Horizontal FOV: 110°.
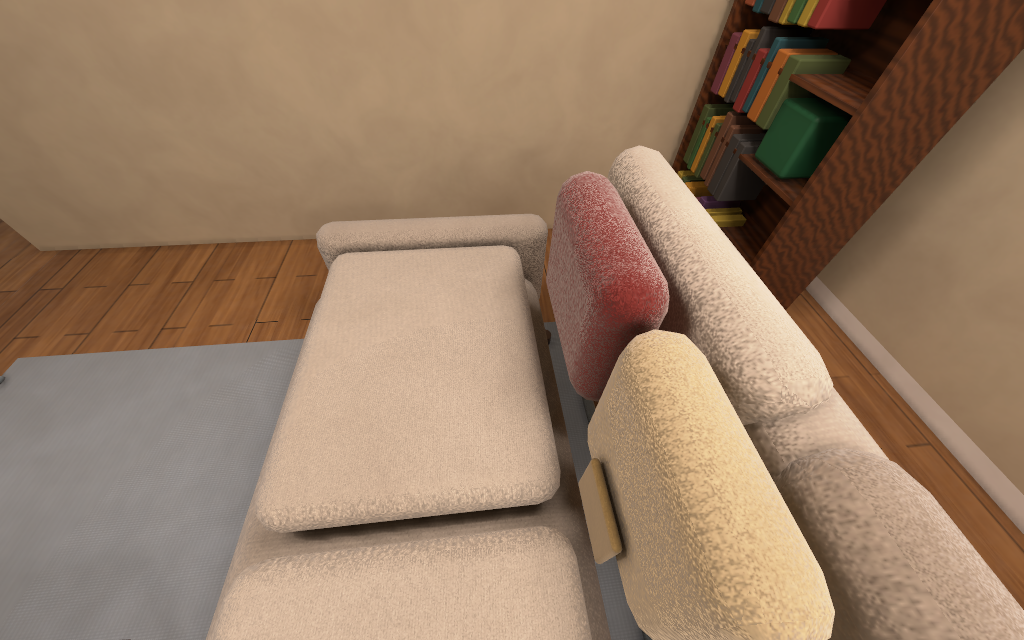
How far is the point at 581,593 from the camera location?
78.3 cm

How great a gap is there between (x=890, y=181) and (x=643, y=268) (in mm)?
1388

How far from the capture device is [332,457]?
0.92m

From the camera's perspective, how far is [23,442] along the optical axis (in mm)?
1525

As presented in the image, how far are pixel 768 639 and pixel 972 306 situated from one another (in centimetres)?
203.5

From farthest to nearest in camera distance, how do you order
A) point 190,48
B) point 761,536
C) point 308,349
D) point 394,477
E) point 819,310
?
1. point 819,310
2. point 190,48
3. point 308,349
4. point 394,477
5. point 761,536

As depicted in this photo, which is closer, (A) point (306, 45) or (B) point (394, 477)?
(B) point (394, 477)

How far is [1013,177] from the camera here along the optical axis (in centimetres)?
137.7

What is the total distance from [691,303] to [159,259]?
3077mm

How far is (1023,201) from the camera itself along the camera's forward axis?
4.450 feet

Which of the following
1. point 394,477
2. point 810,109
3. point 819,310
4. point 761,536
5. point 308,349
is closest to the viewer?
point 761,536

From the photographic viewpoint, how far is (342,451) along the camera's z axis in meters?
0.93

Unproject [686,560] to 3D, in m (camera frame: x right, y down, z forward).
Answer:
(0.232, 0.320, 0.480)

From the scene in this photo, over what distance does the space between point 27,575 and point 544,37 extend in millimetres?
2945

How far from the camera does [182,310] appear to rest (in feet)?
6.70

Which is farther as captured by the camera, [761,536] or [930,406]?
[930,406]

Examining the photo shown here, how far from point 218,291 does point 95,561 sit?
137.4 centimetres

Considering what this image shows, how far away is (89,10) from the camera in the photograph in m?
1.52

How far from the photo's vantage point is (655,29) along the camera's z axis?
178.3cm

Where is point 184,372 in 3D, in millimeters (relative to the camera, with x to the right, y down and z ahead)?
(-1600, 256, 1761)

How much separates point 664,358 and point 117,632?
1.86 meters

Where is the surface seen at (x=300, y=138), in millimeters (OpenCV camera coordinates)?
(-1166, -1001, 1988)
